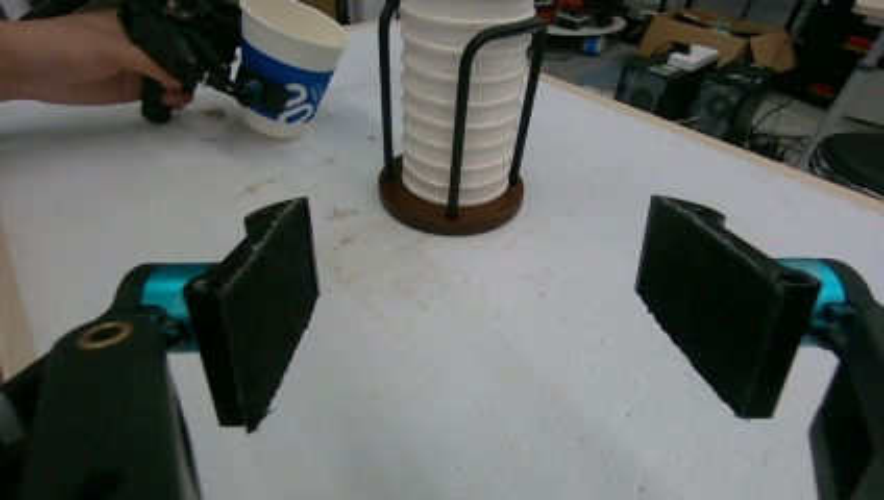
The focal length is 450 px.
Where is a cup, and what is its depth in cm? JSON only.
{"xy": [292, 46], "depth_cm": 32.7}
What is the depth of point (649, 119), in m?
0.46
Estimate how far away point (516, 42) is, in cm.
24.8
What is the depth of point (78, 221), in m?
0.30
